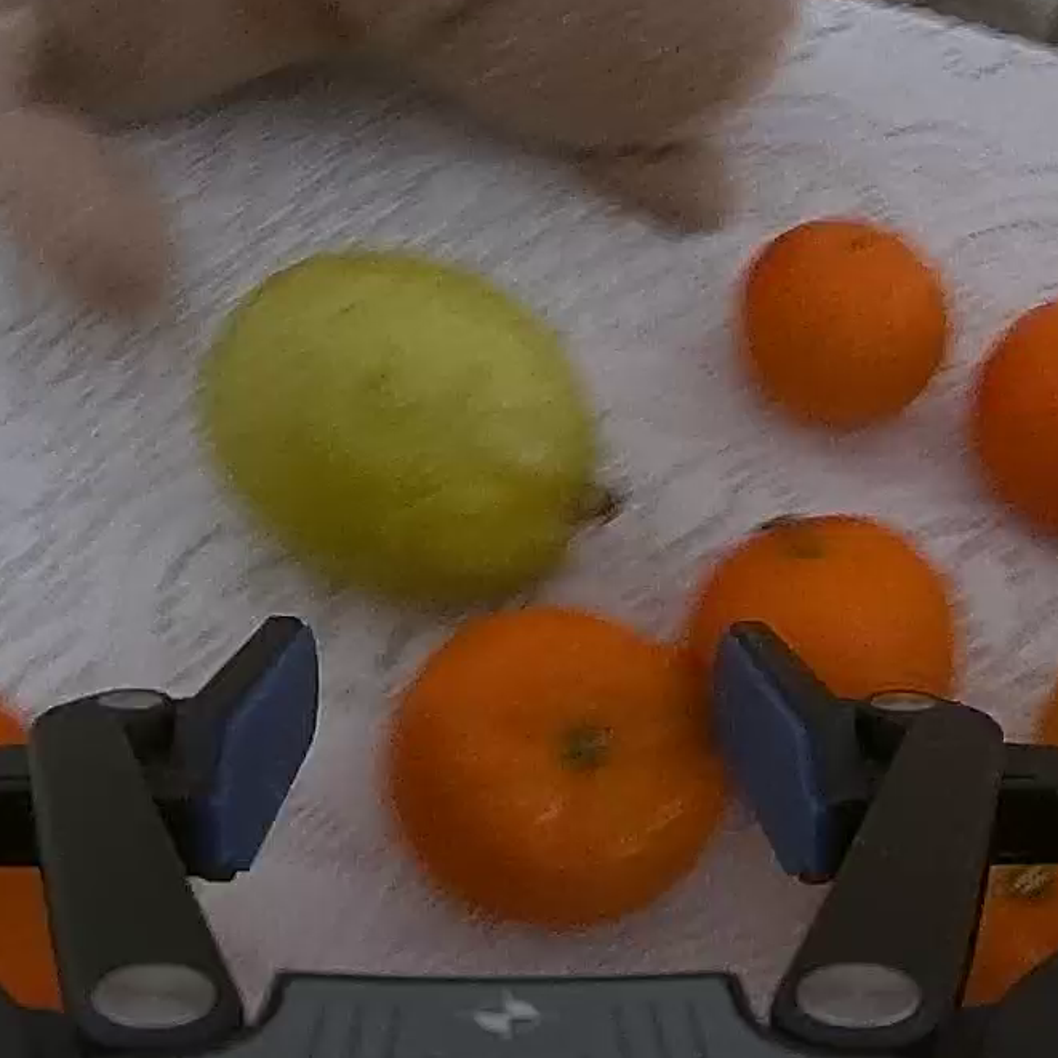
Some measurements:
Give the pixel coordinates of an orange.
x=557, y=764

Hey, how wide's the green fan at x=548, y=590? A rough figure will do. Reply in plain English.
No green fan in view, so I can't say.

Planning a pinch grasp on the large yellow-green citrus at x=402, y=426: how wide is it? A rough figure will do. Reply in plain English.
7 cm wide.

